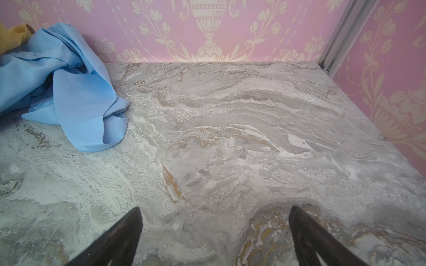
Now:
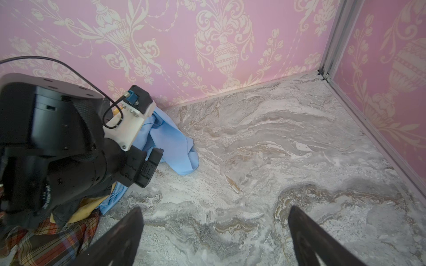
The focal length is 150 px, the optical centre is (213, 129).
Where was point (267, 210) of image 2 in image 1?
[224, 247]
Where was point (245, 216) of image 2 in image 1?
[176, 254]
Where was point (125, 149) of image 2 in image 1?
out of view
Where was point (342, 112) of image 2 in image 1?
[352, 107]
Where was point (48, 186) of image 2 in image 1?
moved
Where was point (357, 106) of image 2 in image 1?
[362, 111]
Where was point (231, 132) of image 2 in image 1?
[193, 105]
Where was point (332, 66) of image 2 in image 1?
[334, 62]
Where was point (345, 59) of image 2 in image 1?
[354, 51]
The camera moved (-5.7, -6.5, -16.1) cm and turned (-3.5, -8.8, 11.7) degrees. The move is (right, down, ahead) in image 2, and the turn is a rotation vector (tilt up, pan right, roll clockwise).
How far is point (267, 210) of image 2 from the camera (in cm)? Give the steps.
Match in image 1: (224, 247)
Lens distortion: small, but non-square pixels can throw off triangulation
Depth by eye ≈ 30.5 cm
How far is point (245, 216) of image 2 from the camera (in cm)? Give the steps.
Match in image 1: (176, 254)
Lens distortion: small, but non-square pixels can throw off triangulation
Depth by eye ≈ 30.9 cm
